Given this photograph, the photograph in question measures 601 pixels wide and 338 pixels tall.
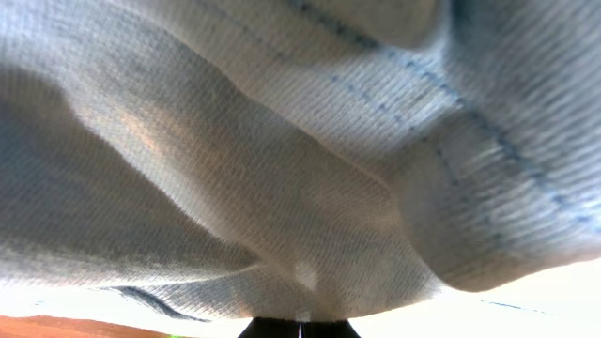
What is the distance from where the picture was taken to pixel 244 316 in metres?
0.080
